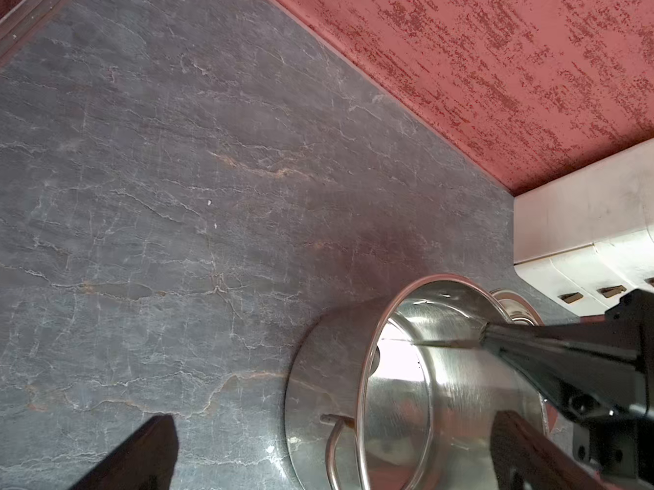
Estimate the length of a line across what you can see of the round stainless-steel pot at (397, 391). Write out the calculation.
Real span ≈ 29.5 cm
Edges: (285, 406), (542, 406)
Span in the image = 542 − 285 = 257 px
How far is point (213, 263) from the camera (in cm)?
39.3
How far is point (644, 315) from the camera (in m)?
0.19
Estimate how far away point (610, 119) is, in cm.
61.4
